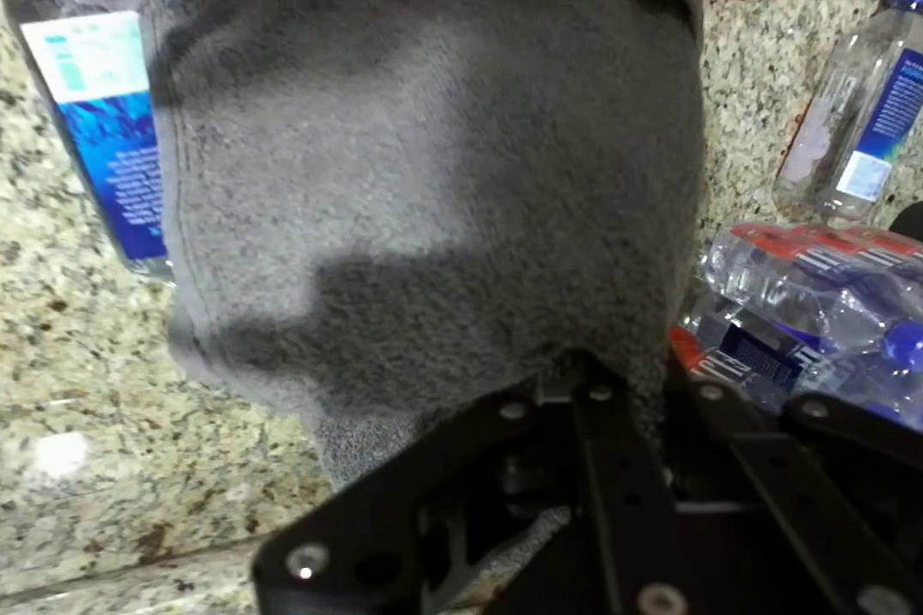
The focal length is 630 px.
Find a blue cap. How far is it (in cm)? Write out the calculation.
Pixel: (911, 340)
Edges: (906, 368), (921, 323)
Span in the image = sqrt((921 - 906)^2 + (368 - 323)^2) = 47 px
Physical span ≈ 3.0 cm
Distance from the camera = focal length * physical span / span in the image = 630 * 3.0 / 47 = 40.2 cm
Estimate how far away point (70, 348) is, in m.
0.357
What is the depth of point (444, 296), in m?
0.149
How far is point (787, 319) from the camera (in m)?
0.452
